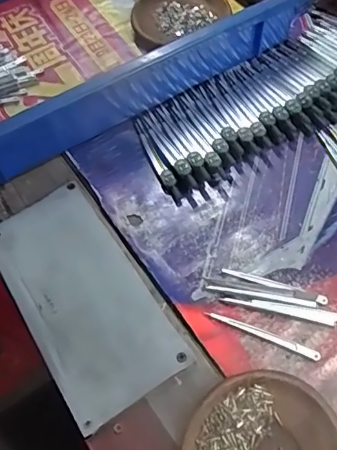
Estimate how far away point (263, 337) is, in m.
0.376
